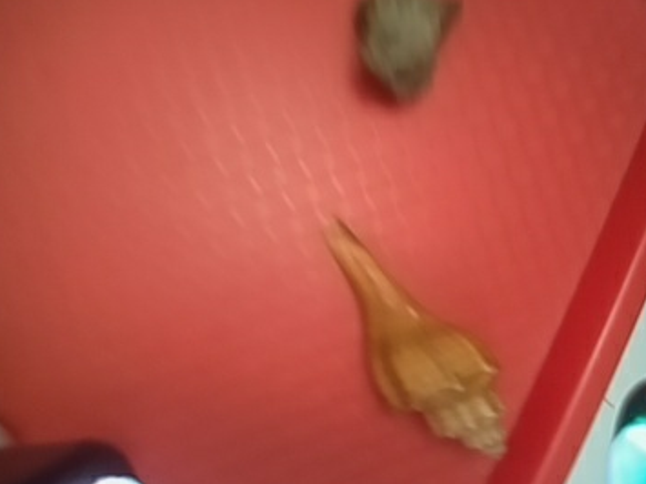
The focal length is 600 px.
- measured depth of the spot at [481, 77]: 21 cm
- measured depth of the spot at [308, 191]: 20 cm
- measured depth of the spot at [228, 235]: 19 cm
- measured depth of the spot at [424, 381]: 17 cm
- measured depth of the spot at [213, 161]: 20 cm
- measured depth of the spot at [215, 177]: 20 cm
